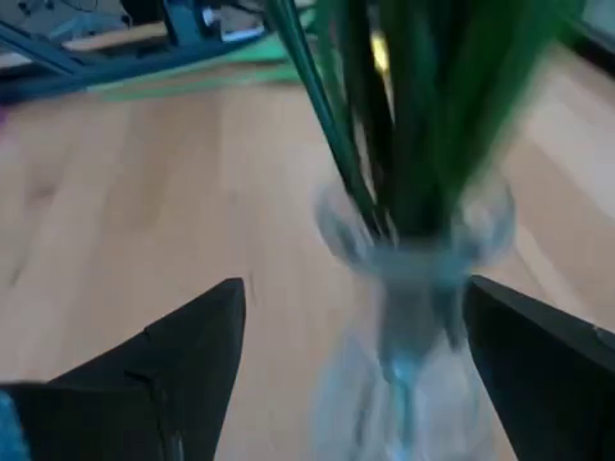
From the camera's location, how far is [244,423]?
0.200 m

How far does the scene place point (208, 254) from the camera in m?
0.284

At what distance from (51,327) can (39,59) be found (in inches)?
14.38

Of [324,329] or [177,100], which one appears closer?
[324,329]

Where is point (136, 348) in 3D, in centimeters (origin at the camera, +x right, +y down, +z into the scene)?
(-2.7, 1.9, 6.5)

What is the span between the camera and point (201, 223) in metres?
0.308

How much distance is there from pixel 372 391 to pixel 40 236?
281 millimetres

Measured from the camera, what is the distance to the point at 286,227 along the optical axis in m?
0.291

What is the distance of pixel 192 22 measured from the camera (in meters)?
0.457

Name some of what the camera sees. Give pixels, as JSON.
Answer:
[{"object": "clear vase", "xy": [402, 314]}]

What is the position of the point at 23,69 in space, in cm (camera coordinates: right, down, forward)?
(-35.5, -20.1, 51.4)

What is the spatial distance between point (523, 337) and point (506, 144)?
0.918ft

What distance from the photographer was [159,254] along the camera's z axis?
0.291 m

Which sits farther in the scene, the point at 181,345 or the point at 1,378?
the point at 1,378

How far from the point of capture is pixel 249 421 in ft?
0.656

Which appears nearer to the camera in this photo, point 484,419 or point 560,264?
point 484,419

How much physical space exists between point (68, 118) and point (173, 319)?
483mm

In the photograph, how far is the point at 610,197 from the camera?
0.263m
